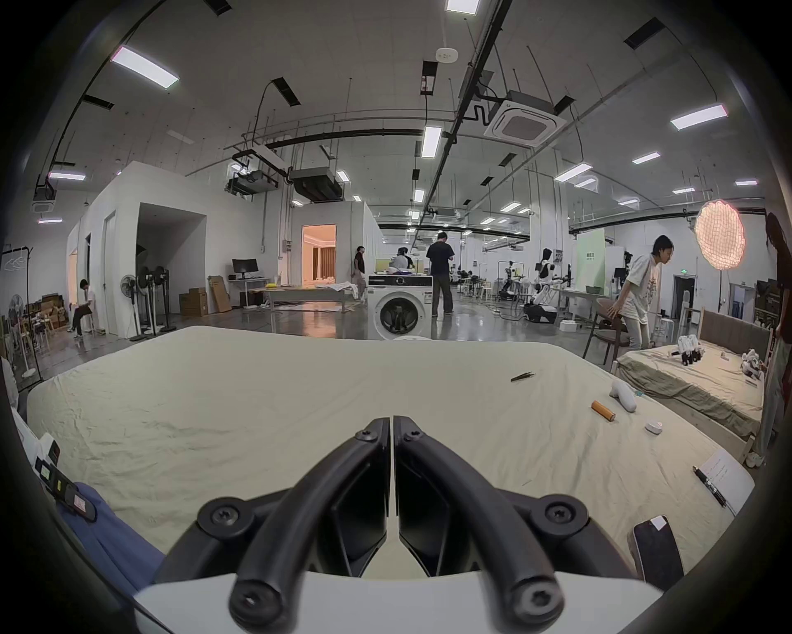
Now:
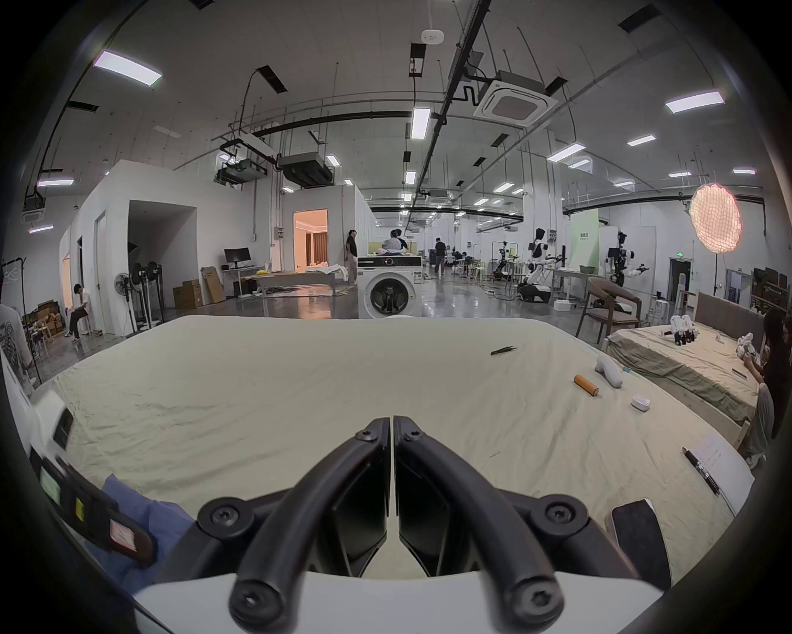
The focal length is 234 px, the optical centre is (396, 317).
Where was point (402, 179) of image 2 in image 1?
[410, 197]
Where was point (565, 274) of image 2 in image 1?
[571, 294]
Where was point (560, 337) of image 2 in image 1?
[574, 361]
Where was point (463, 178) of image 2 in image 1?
[470, 197]
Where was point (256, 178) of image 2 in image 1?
[267, 190]
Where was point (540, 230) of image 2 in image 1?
[546, 251]
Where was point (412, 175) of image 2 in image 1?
[421, 193]
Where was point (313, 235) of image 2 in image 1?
[321, 250]
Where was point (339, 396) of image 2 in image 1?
[365, 424]
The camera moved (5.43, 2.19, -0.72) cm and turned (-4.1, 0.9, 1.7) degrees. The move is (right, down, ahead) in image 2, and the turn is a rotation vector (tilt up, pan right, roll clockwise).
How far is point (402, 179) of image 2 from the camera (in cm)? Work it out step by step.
Match in image 1: (410, 197)
Lens distortion: too large to triangulate
Depth: about 743.8 cm
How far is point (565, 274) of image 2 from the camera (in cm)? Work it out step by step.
Match in image 1: (571, 294)
Lens distortion: too large to triangulate
Depth: about 411.6 cm
